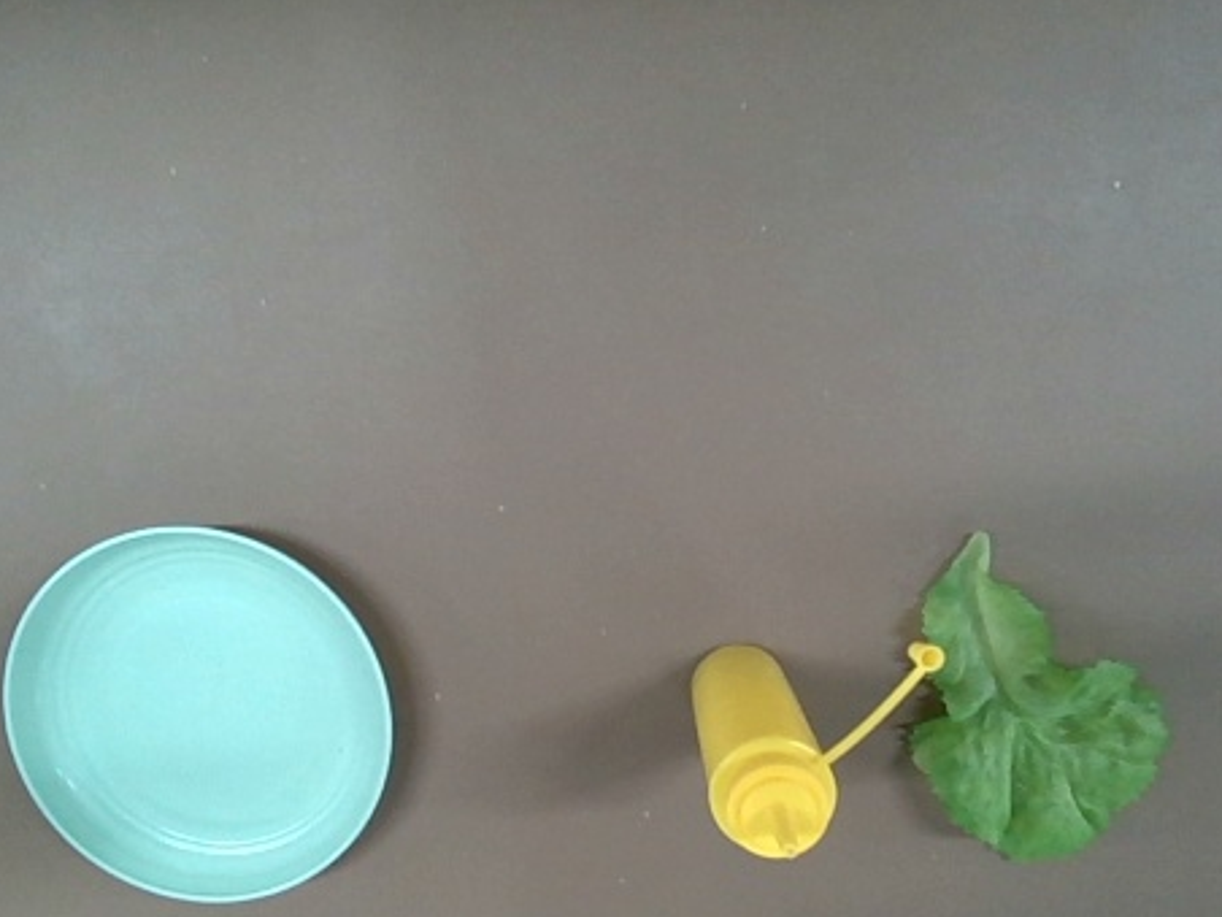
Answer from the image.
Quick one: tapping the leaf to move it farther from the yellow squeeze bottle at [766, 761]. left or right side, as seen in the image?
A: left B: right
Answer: A
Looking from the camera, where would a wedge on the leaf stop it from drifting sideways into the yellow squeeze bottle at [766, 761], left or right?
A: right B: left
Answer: B
